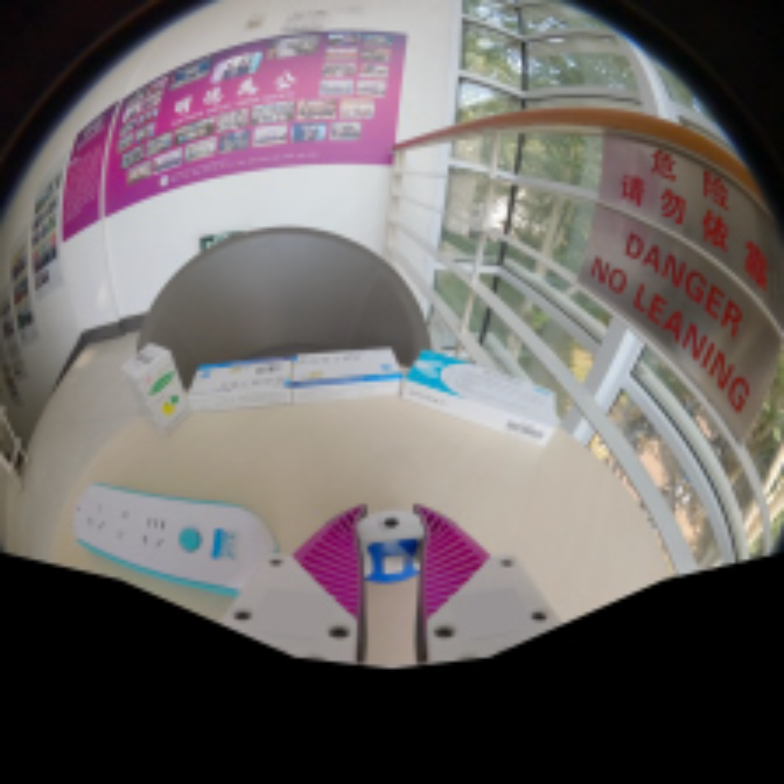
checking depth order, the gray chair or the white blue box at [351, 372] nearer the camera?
The white blue box.
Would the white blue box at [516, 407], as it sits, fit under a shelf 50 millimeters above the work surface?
Yes.
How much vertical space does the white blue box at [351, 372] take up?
~19 millimeters.
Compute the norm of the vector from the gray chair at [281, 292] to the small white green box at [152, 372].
~693 millimeters.
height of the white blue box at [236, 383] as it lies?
~17 millimeters.
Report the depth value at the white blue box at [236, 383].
~281 millimeters.
